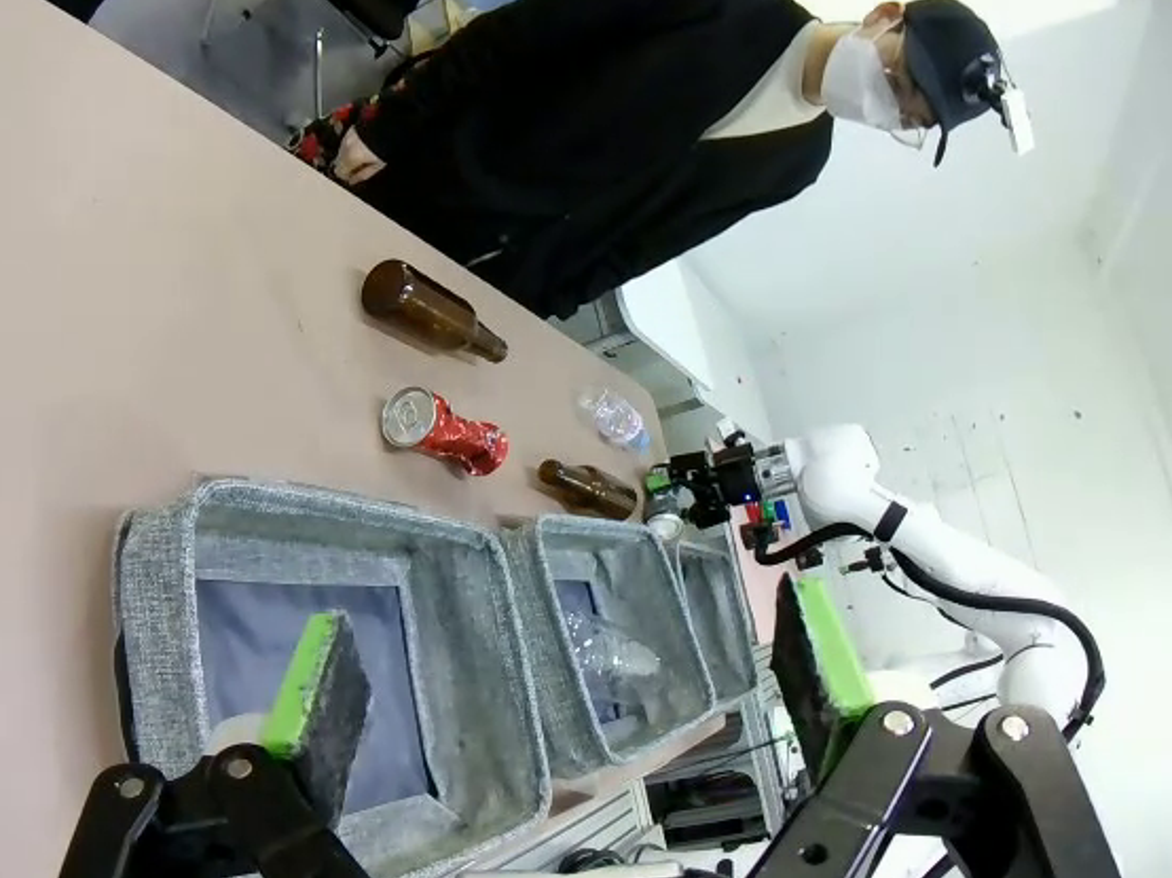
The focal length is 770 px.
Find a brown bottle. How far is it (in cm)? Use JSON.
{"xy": [400, 295], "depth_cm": 64.1}
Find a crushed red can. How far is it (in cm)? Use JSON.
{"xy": [419, 422], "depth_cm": 60.8}
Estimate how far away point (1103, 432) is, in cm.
277.3
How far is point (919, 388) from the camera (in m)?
3.27
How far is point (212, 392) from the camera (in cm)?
46.9
